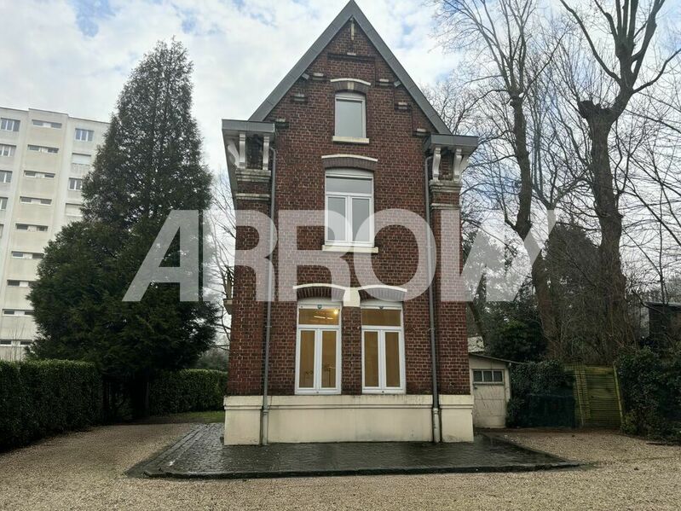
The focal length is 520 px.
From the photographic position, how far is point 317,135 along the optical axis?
1244 centimetres

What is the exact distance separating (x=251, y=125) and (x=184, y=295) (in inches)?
380

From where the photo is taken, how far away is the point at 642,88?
15.6 meters

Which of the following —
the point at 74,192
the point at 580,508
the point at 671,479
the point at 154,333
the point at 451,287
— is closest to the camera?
the point at 580,508

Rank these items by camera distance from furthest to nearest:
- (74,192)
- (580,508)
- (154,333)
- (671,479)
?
(74,192)
(154,333)
(671,479)
(580,508)

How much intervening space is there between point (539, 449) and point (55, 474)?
8675 mm

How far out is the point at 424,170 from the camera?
41.5 feet

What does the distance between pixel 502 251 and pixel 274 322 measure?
69.1 feet

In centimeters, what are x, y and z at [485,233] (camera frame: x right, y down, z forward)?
(727, -111, 2615)

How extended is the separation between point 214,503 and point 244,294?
18.0 feet

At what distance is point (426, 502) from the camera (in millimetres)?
6325

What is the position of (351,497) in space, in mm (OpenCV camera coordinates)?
(140, 3053, 6567)

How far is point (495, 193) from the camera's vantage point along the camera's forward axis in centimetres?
2165

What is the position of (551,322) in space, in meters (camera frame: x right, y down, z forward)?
(7.49, 2.39, 18.46)

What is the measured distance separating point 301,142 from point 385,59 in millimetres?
3181

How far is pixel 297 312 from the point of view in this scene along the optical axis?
1144cm

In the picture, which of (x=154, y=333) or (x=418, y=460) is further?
(x=154, y=333)

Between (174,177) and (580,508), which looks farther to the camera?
(174,177)

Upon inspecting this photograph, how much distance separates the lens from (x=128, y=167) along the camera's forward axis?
22008mm

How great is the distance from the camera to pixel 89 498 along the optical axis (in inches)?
258

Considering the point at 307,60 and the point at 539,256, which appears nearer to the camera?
the point at 307,60

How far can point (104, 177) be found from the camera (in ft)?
71.4

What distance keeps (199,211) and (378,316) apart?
12.5 m
